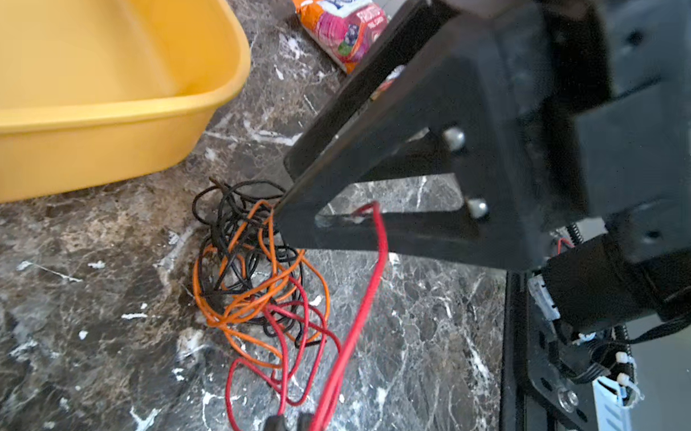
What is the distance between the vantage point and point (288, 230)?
5.16 inches

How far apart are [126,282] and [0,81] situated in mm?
113

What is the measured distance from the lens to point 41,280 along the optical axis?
0.461 ft

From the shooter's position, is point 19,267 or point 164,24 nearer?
point 19,267

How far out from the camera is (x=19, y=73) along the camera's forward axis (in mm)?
172

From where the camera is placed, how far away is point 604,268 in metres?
0.31

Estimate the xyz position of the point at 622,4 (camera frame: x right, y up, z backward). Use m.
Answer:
(0.049, 0.035, -0.077)

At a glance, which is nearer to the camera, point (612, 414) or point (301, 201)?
point (301, 201)

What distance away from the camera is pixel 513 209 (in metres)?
0.11

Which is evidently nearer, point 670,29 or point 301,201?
point 670,29

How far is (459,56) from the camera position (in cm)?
8.9

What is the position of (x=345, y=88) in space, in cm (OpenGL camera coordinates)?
(-0.1, 4.5, -14.8)

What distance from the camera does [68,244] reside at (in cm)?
15.3

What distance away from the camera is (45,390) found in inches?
4.96

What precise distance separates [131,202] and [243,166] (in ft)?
0.24

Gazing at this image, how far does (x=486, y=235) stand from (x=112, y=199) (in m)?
0.17

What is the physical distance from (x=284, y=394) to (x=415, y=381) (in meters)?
0.10
